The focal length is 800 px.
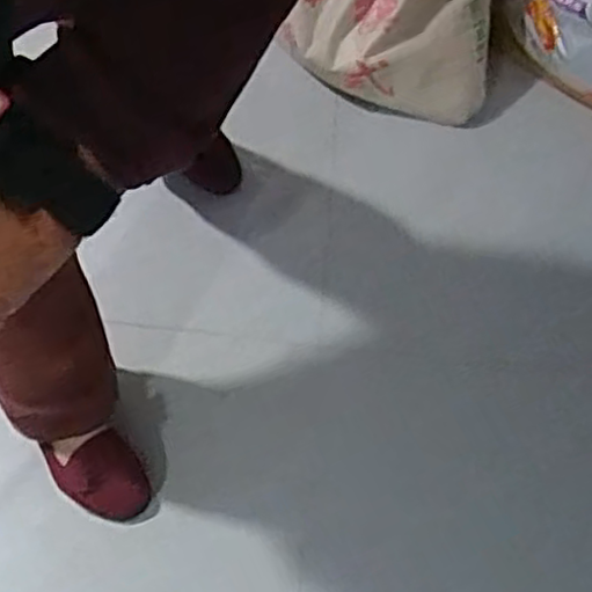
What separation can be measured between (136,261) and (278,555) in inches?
16.93

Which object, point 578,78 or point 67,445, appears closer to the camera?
point 67,445

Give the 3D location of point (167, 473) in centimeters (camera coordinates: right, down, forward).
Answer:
(-16.4, 22.1, 105.6)

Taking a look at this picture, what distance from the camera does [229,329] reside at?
1.13m

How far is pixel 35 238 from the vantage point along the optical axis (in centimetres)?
31.6

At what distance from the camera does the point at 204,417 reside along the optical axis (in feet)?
3.57

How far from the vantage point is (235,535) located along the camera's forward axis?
1.03m

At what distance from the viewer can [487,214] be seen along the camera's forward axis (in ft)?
4.42

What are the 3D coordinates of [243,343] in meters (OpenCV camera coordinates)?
(-0.072, 0.062, 1.125)

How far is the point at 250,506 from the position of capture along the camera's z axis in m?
1.05

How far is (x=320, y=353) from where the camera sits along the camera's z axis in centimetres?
111.9

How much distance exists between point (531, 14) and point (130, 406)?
0.89 metres

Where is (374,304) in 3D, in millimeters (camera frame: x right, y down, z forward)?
(117, 9, 1202)

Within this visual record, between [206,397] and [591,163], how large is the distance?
2.462ft

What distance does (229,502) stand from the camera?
1.05 metres

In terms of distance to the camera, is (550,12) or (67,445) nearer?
(67,445)

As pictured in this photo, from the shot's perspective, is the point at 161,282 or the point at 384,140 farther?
the point at 384,140

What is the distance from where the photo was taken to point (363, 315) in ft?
3.88

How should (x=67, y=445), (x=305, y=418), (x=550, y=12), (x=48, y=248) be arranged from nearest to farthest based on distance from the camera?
(x=48, y=248) < (x=67, y=445) < (x=305, y=418) < (x=550, y=12)

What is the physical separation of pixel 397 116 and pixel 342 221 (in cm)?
23.0

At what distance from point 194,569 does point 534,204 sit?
0.79 metres

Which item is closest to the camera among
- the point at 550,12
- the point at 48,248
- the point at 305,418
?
the point at 48,248

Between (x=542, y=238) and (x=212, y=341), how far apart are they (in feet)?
1.90
